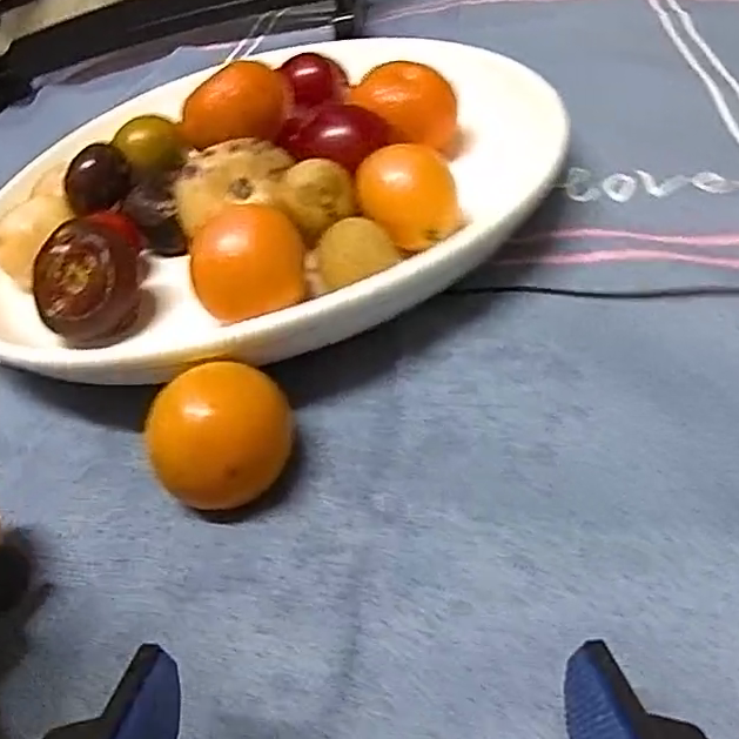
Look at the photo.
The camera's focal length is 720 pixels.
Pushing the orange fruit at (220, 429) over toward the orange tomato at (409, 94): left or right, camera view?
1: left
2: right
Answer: 2: right
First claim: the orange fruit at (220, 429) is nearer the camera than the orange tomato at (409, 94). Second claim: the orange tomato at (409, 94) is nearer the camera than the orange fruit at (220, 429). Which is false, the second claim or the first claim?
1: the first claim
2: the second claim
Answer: 2: the second claim
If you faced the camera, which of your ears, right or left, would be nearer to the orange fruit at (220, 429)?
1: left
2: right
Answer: 2: right
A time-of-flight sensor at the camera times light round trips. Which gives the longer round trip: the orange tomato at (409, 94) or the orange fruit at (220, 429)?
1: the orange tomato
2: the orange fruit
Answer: 1: the orange tomato
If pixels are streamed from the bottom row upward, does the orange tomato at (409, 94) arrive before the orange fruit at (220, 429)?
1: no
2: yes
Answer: 1: no
